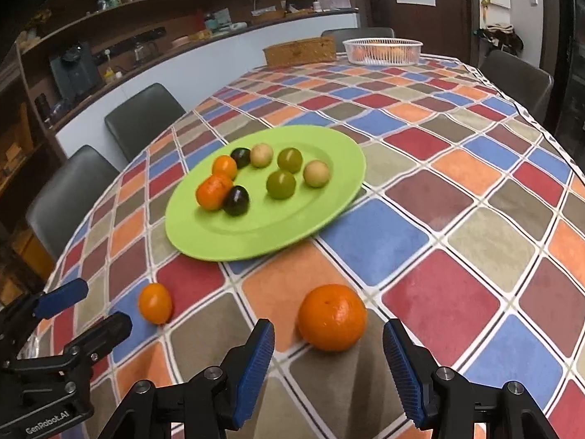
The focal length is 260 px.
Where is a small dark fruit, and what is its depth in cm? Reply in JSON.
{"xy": [236, 201], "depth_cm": 21.7}
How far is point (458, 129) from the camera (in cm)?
30.2
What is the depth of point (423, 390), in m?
0.072
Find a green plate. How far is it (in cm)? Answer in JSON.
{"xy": [202, 234], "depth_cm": 21.3}
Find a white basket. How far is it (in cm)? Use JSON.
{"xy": [369, 52], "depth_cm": 57.1}
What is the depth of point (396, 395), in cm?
12.9
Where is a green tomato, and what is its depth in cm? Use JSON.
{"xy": [280, 184], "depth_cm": 22.4}
